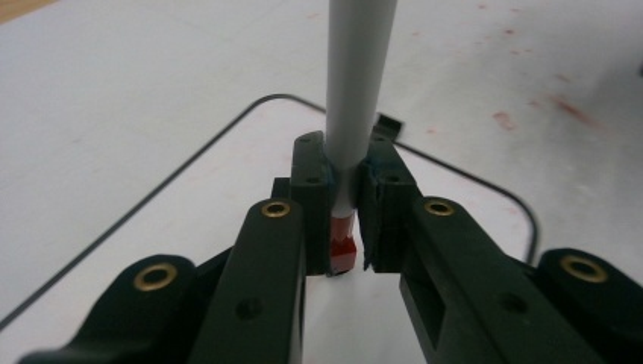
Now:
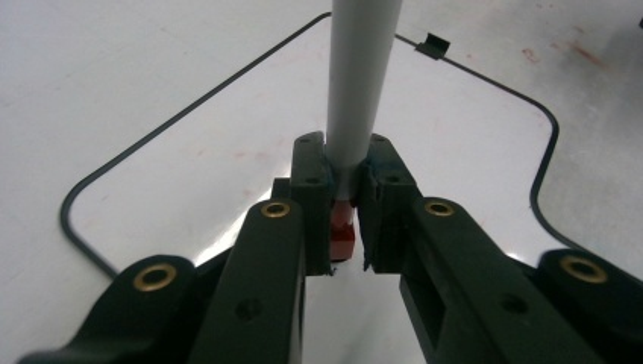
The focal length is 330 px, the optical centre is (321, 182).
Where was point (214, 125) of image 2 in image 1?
[109, 275]
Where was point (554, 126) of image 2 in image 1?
[534, 224]
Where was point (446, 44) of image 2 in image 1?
[399, 125]
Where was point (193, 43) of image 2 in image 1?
[107, 157]
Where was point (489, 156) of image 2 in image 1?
hidden
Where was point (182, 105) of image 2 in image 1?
[79, 247]
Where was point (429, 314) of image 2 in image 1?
on the gripper
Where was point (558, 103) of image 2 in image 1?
[540, 186]
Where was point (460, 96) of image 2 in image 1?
hidden
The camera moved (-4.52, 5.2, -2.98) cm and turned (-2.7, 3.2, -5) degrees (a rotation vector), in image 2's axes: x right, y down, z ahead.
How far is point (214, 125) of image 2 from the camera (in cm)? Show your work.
Match in image 1: (109, 275)
Lens distortion: small
With the camera's turn undone = (109, 275) rotated by (2.7, -3.2, 5) degrees = (78, 242)
Disparity in x = 78 - 214 = -136 px
Pixels from centre = 78 - 321 = -243 px
Depth = (focal length * move right - pixels from centre * move ahead) / disparity = (330 * (-4.52) - (-243) * (-2.98)) / (-136) = (-1491.6 - 724.14) / (-136) = -2215.74 / (-136) = 16.3 cm
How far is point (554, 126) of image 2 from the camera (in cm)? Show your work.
Match in image 1: (534, 224)
Lens distortion: small
With the camera's turn undone = (534, 224) rotated by (2.7, -3.2, 5) degrees = (504, 224)
Disparity in y = 224 - 126 = 98 px
Pixels from centre = 224 - 182 = 42 px
Depth = (focal length * move down - pixels from centre * move ahead) / disparity = (330 * 5.2 - 42 * (-2.98)) / 98 = (1716 - (-125.16)) / 98 = 1841.16 / 98 = 18.8 cm
